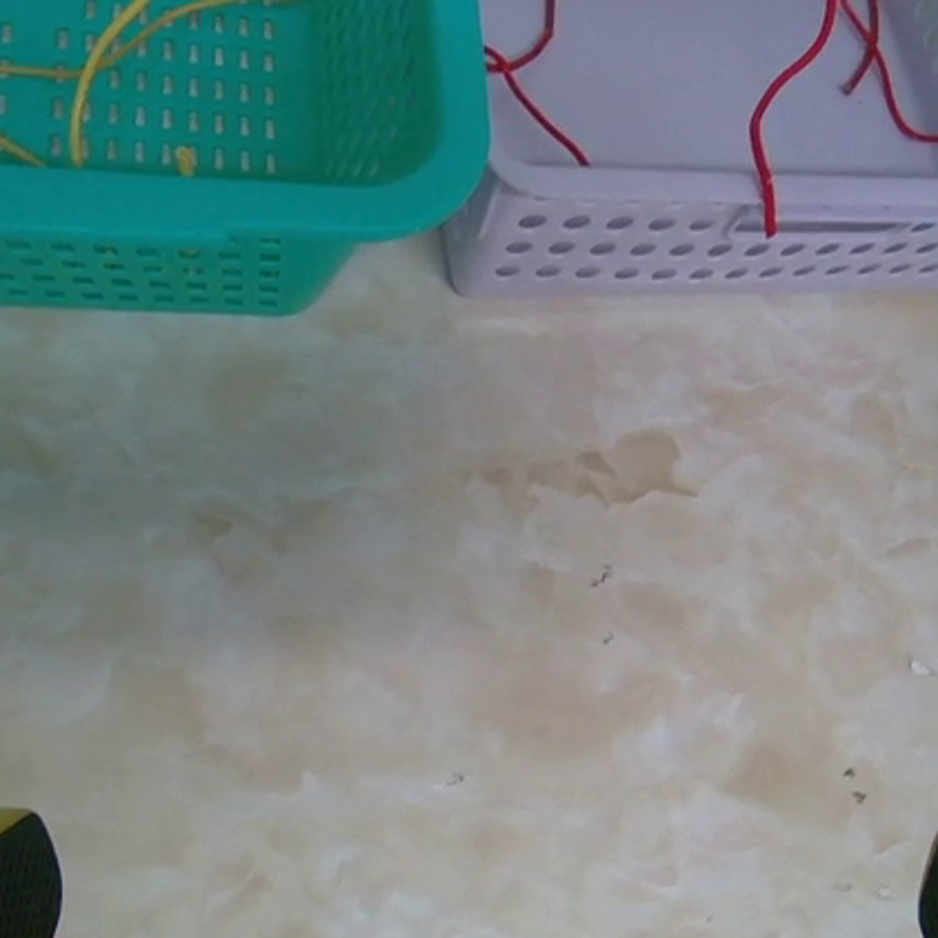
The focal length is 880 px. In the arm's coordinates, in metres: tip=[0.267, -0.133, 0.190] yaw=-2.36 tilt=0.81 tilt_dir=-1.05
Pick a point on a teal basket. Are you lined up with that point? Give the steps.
Teal basket: pixel (321, 121)
Going straight down, the gripper lands at: (328, 843)
Gap right in the image: about -0.020 m
Gap up in the image: about 0.242 m
Image right, in the arm's axes = (cos(yaw), sin(yaw)) = (cos(-2.36), sin(-2.36)) = (-0.710, -0.704)
Image up, in the arm's axes = (-sin(yaw), cos(yaw)) = (0.704, -0.710)
Move = gap right * image right + gap up * image up = -0.020 * (-0.710, -0.704) + 0.242 * (0.704, -0.710) = (0.185, -0.158) m
Target = tip + move = (0.267, -0.133) + (0.185, -0.158) = (0.452, -0.291) m
Distance to move = sqrt(0.185^2 + (-0.158)^2) = 0.243 m
Lined up (within 0.02 m)? 0.243 >= 0.02, so no
